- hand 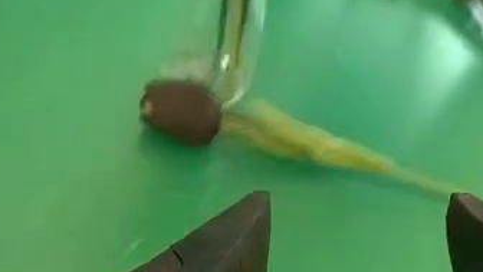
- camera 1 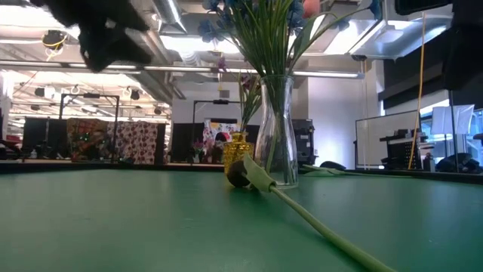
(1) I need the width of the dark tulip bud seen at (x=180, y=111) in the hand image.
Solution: around 46 mm
